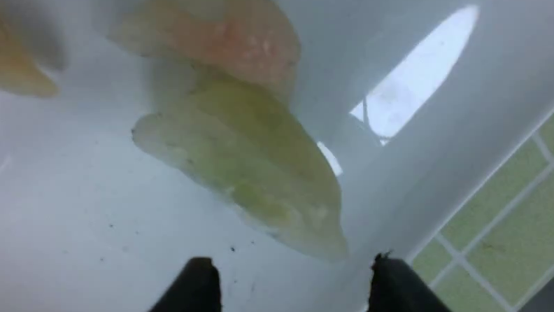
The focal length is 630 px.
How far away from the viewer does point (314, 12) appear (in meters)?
0.164

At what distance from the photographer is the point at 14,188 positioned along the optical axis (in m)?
0.154

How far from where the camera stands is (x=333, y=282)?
19.5 centimetres

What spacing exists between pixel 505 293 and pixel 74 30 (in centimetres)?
18.6

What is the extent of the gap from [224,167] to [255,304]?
55mm

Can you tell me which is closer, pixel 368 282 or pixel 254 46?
pixel 254 46

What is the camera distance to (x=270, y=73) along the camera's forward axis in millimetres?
150

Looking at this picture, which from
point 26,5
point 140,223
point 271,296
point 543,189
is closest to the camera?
point 26,5

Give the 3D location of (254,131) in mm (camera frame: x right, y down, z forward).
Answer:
(-5, -6, 148)

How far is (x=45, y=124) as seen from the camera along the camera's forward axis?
0.150 m

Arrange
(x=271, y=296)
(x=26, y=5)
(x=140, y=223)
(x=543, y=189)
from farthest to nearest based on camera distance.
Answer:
(x=543, y=189) > (x=271, y=296) > (x=140, y=223) > (x=26, y=5)

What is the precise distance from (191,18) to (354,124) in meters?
0.063

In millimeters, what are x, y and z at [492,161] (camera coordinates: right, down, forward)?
(65, 2, 190)

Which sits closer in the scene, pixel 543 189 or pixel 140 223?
pixel 140 223

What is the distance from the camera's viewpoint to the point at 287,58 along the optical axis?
15.2 cm

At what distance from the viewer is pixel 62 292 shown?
0.165 metres

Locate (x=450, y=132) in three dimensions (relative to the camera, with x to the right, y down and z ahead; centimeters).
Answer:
(5.3, -0.7, 19.5)

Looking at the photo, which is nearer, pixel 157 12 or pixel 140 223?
pixel 157 12

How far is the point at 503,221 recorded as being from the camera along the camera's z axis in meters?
0.229

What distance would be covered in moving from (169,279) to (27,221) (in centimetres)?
4.2

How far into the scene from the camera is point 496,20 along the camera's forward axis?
7.34 inches

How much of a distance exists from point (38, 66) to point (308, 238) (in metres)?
0.078
